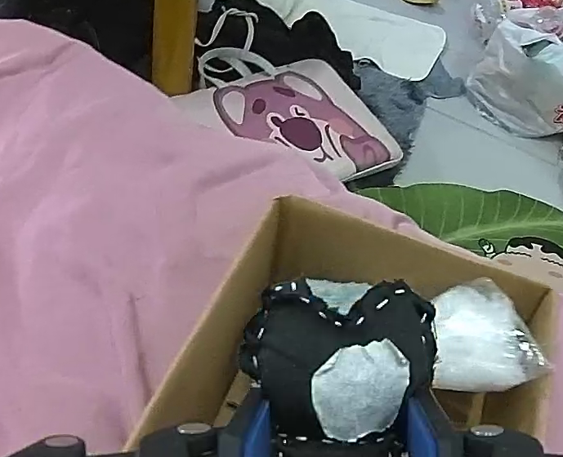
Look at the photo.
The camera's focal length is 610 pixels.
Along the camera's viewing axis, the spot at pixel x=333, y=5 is 154 centimeters out.
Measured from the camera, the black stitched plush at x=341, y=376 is 12 centimeters away.
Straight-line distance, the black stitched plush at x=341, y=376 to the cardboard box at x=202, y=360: 14 centimeters.
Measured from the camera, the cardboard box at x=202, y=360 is 26 centimeters away.
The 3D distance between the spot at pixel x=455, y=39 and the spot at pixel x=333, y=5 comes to 34 centimeters.
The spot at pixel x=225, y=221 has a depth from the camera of 40 centimeters.
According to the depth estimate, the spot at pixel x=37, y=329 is 33 centimeters from the camera.
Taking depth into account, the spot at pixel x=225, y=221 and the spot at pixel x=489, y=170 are 92 centimeters apart.
